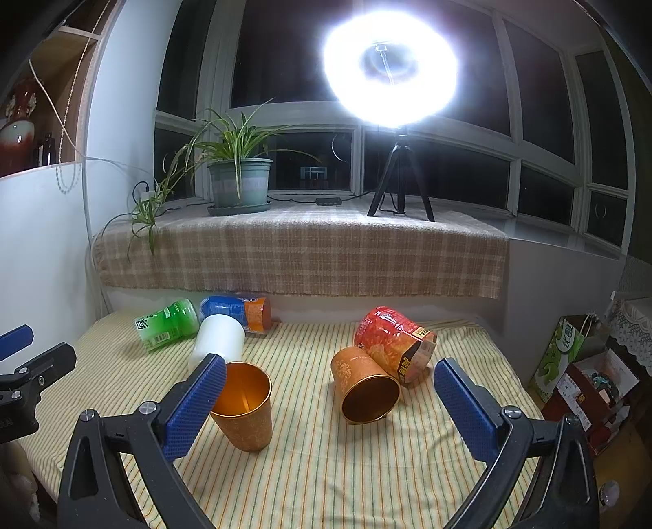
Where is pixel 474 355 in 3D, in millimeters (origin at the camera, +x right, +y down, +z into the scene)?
(244, 121, 356)

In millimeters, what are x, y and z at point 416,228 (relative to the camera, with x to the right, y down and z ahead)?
(148, -92, 395)

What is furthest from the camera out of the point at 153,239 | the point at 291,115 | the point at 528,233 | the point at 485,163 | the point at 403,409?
the point at 485,163

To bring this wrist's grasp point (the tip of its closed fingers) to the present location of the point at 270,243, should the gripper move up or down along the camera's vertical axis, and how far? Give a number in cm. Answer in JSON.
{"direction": "up", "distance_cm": 10.2}

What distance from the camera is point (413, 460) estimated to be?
20.6 centimetres

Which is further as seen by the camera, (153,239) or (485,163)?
(485,163)

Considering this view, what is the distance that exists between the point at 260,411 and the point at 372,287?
298mm

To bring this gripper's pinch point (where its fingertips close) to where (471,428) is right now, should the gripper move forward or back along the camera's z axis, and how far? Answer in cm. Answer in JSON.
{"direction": "back", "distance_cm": 6.1}

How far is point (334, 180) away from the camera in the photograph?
3.633 ft

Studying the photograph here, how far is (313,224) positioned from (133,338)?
0.414 m

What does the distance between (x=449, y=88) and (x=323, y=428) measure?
639 mm

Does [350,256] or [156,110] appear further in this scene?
[156,110]

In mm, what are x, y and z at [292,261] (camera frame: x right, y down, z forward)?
(-60, -37, 420)

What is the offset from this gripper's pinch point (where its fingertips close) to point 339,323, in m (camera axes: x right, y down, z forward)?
(0.020, 0.040, 0.340)

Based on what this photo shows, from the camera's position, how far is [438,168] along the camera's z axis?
1.044 meters

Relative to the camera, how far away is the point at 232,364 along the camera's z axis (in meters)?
0.234

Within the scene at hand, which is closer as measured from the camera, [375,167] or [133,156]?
[133,156]

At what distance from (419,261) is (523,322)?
35.4 centimetres

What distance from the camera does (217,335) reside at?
1.007 ft

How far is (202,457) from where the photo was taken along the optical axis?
0.650 feet

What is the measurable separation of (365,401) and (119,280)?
580 mm

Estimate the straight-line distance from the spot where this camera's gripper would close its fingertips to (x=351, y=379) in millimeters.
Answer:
145

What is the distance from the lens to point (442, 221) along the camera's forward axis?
43.8 centimetres

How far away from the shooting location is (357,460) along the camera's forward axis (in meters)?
0.214

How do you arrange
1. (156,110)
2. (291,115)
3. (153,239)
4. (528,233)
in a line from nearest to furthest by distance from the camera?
(153,239) → (528,233) → (156,110) → (291,115)

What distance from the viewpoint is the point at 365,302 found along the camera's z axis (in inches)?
17.80

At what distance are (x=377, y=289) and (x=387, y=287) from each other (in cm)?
1.8
